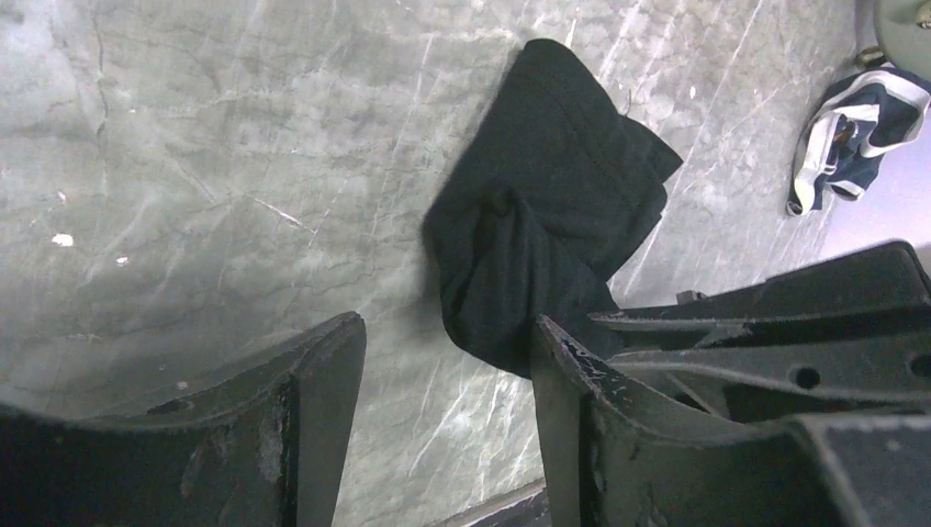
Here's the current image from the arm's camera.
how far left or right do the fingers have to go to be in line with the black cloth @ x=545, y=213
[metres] right: 0.038
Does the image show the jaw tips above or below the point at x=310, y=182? below
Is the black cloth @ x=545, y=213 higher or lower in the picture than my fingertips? higher
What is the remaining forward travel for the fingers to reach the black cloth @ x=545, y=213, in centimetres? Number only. 5.5
